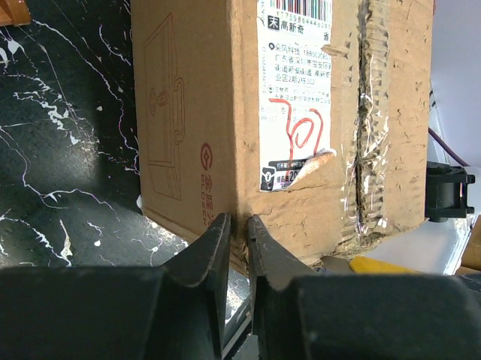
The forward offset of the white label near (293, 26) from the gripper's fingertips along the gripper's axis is eight centimetres.
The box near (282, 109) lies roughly six centimetres from the fingertips.
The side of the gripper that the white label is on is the right.
